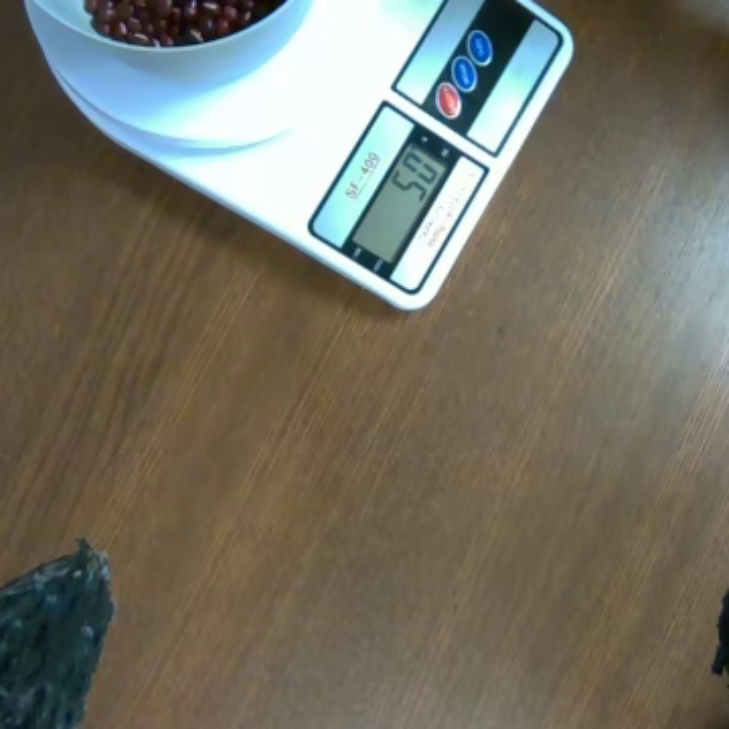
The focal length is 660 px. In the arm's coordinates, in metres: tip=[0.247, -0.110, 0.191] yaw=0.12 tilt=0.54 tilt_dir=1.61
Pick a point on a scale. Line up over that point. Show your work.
Scale: pixel (355, 144)
Going straight down, the gripper lands at: (401, 478)
Offset right in the picture ≈ -0.023 m
Offset up in the picture ≈ 0.144 m
Picture right, in the arm's axes = (cos(yaw), sin(yaw)) = (cos(0.12), sin(0.12)) = (0.993, 0.120)
Picture up, in the arm's axes = (-sin(yaw), cos(yaw)) = (-0.120, 0.993)
Move = offset right * picture right + offset up * picture up = -0.023 * (0.993, 0.120) + 0.144 * (-0.120, 0.993) = (-0.040, 0.140) m
Target = tip + move = (0.247, -0.110) + (-0.040, 0.140) = (0.207, 0.030) m
Length of the move = sqrt((-0.040)^2 + 0.140^2) = 0.146 m
Lined up to begin with (within 0.02 m)? 0.146 >= 0.02, so no
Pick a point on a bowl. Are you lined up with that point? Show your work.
Bowl: pixel (215, 61)
Going straight down, the gripper lands at: (401, 478)
Offset right in the picture ≈ -0.070 m
Offset up in the picture ≈ 0.153 m
Picture right, in the arm's axes = (cos(yaw), sin(yaw)) = (cos(0.12), sin(0.12)) = (0.993, 0.120)
Picture up, in the arm's axes = (-sin(yaw), cos(yaw)) = (-0.120, 0.993)
Move = offset right * picture right + offset up * picture up = -0.070 * (0.993, 0.120) + 0.153 * (-0.120, 0.993) = (-0.088, 0.144) m
Target = tip + move = (0.247, -0.110) + (-0.088, 0.144) = (0.159, 0.034) m
Length of the move = sqrt((-0.088)^2 + 0.144^2) = 0.169 m
Lined up (within 0.02 m)? 0.169 >= 0.02, so no
